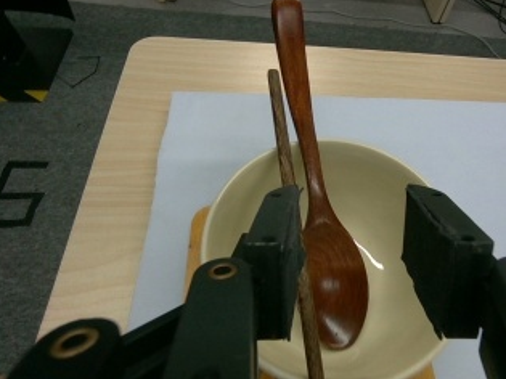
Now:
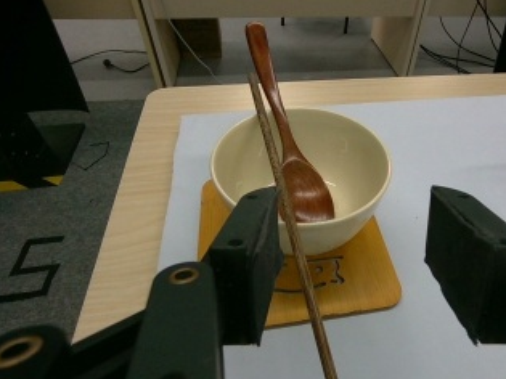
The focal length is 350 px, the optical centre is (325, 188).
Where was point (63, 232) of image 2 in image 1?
[47, 157]
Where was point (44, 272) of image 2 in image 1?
[27, 199]
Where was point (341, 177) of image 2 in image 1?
[380, 235]
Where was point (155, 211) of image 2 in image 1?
[129, 236]
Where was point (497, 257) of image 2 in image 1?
on the gripper
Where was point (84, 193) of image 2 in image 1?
[71, 115]
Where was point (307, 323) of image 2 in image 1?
out of view
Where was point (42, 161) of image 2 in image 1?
[23, 71]
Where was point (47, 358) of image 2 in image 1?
on the gripper
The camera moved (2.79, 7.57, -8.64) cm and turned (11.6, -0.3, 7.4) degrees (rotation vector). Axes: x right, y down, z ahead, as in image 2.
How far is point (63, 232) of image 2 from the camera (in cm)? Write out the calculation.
Match in image 1: (47, 157)
Lens distortion: small
Corrected for the turn = (47, 157) rotated by (-11.6, 0.3, -7.4) degrees = (49, 264)
Parallax in y = 264 − 232 = 32 px
Pixels from centre = 264 − 188 = 76 px
Depth = (focal length × move down − pixels from centre × move ahead) ÷ parallax = (350 × 7.57 − 76 × (-8.64)) ÷ 32 = (2649.5 − (-656.64)) ÷ 32 = 3306.14 ÷ 32 = 103.3 cm
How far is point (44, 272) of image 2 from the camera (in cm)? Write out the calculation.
Match in image 1: (27, 199)
Lens distortion: small
Corrected for the turn = (27, 199) rotated by (-11.6, 0.3, -7.4) degrees = (27, 311)
Parallax in y = 311 − 272 = 39 px
Pixels from centre = 311 − 188 = 123 px
Depth = (focal length × move down − pixels from centre × move ahead) ÷ parallax = (350 × 7.57 − 123 × (-8.64)) ÷ 39 = (2649.5 − (-1062.72)) ÷ 39 = 3712.22 ÷ 39 = 95.2 cm
